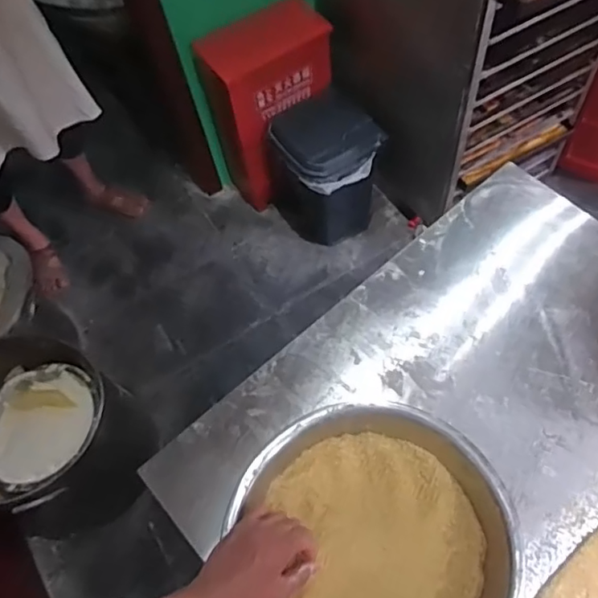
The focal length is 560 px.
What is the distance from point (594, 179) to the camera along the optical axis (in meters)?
1.931

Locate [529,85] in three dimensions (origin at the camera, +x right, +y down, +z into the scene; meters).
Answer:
(0.612, -0.564, 1.444)

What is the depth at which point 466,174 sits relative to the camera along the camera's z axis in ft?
5.400

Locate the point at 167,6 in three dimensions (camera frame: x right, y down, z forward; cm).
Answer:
(-34.4, -78.1, 154.3)

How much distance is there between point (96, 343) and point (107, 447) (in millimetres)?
381

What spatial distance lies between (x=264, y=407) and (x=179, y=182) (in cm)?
150.7

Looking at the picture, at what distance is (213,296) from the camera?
1.907 meters

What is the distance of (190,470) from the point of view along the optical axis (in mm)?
777

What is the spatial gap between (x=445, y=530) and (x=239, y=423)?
1.035ft

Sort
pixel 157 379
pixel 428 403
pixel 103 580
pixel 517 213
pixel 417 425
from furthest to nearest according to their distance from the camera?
pixel 157 379 > pixel 103 580 > pixel 517 213 > pixel 428 403 > pixel 417 425

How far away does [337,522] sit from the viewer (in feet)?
2.259

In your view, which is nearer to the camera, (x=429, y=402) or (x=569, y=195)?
(x=429, y=402)

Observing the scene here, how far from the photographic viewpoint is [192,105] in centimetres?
187.5

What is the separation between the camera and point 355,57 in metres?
1.660

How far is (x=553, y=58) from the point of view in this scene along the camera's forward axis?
4.552ft

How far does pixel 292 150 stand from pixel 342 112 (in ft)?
0.669

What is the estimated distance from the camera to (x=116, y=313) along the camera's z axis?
6.306 feet

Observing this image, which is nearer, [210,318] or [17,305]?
[17,305]

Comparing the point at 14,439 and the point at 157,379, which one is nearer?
the point at 14,439

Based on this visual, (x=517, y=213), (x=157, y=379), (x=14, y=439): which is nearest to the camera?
(x=517, y=213)

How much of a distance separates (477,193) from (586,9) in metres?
0.702

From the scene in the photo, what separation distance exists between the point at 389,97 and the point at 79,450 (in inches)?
48.29

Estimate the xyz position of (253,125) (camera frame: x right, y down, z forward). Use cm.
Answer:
(-13.1, -52.0, 170.9)
